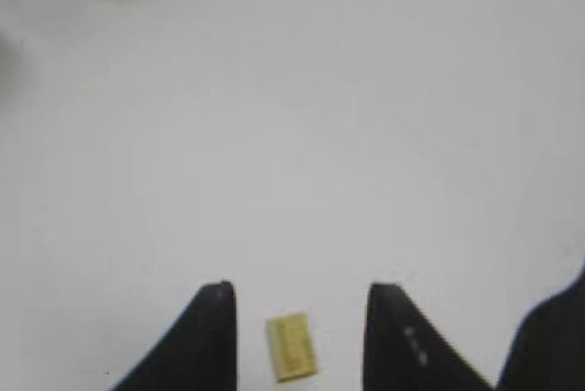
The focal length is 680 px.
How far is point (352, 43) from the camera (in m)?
0.507
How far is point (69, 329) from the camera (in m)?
0.370
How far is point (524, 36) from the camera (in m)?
0.530
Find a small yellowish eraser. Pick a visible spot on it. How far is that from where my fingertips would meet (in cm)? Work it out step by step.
Where the fingertips would meet: at (298, 329), depth ≈ 12.0 cm
Small yellowish eraser: at (293, 354), depth ≈ 36.9 cm
Forward = object depth - fingertip depth = 36.9 - 12.0 = 24.9 cm
Right of the fingertips ≈ 0.2 cm
Down from the fingertips ≈ 7.9 cm
Total distance = √(forward² + right² + down²) = √(24.9² + 0.2² + 7.9²) = 26.1 cm
